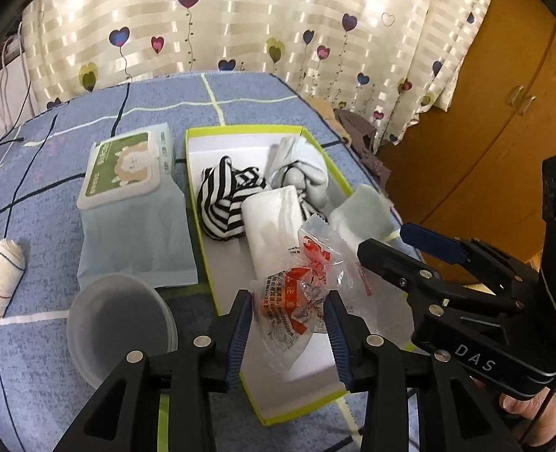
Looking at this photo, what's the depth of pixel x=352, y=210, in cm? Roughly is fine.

I'd estimate 19 cm.

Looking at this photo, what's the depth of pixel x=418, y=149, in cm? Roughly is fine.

It's 79 cm away.

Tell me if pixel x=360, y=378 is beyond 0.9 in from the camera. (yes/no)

yes

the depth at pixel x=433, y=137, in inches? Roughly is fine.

28 in.

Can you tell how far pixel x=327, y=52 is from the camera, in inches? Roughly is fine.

Close to 22 in.

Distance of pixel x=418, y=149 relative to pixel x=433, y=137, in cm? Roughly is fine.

The distance is about 9 cm.

